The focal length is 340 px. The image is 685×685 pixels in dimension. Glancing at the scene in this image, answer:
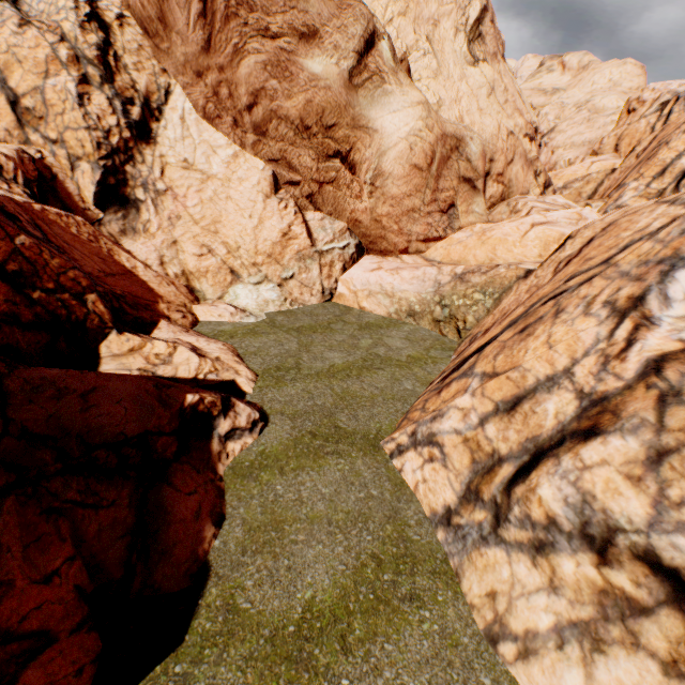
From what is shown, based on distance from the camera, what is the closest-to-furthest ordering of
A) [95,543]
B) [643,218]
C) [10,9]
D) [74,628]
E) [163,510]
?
[74,628] < [95,543] < [163,510] < [643,218] < [10,9]

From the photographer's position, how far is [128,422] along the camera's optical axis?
616cm

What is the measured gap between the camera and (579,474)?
433cm

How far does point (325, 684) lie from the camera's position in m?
4.22

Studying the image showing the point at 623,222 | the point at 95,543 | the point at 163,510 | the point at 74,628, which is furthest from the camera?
the point at 623,222

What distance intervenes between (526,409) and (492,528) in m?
1.99

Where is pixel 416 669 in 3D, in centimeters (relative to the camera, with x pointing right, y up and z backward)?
(98, -430, -451)

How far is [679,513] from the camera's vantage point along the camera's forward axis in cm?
350

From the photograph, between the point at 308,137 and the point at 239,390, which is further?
the point at 308,137

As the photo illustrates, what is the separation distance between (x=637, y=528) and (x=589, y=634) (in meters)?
1.46

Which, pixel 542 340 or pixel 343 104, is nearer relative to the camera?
pixel 542 340

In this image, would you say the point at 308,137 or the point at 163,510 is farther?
the point at 308,137

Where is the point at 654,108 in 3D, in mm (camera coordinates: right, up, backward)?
(31997, 23984, -35125)

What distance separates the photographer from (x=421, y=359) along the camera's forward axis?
12.2 m

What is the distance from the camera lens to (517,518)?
197 inches

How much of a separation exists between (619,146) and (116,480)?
52800 mm

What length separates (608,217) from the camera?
10055mm

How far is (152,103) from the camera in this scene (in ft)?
48.4

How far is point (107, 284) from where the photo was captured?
1059 centimetres

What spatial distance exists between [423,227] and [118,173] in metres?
13.9

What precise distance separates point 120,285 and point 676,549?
534 inches

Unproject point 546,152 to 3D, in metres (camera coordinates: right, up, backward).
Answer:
(28.05, 26.14, -47.12)

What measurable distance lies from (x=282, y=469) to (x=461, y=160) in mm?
18045
